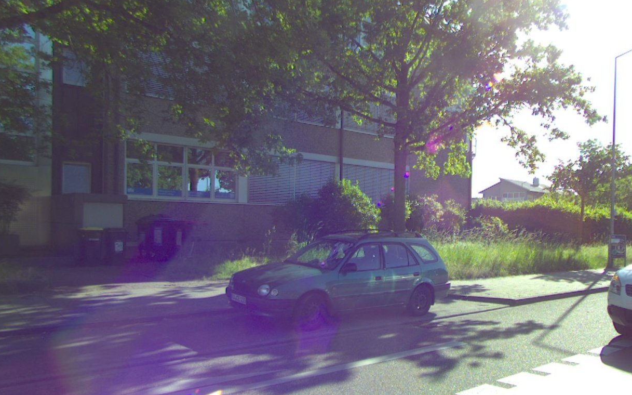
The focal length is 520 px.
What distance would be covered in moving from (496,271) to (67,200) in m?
14.2

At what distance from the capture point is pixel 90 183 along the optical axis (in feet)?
63.0

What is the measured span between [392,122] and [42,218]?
39.0 feet

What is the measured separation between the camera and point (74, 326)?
7435mm

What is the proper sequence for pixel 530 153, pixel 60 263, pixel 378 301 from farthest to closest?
1. pixel 530 153
2. pixel 60 263
3. pixel 378 301

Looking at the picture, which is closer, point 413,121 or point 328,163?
point 413,121

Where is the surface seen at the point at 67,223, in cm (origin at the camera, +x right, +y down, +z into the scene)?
(-727, 75, 1560)

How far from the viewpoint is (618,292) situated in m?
7.11

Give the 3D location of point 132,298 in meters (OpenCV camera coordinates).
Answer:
(-3.28, 1.75, 9.36)

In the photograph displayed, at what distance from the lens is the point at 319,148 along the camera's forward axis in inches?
972

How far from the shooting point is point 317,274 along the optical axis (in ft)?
25.5

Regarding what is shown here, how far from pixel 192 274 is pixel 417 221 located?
592 inches

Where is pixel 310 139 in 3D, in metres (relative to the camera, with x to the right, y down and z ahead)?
(-0.20, -2.63, 24.40)

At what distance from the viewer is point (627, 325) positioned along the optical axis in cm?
734

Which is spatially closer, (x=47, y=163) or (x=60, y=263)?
(x=60, y=263)

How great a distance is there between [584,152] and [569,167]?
1.89 meters

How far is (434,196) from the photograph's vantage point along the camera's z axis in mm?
29731

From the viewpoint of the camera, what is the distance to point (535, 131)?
60.3ft

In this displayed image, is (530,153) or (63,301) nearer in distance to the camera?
(63,301)

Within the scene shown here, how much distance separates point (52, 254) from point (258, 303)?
964cm

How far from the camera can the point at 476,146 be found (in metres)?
32.9

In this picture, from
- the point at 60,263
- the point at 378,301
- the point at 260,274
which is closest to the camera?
the point at 260,274

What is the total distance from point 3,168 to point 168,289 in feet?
32.3
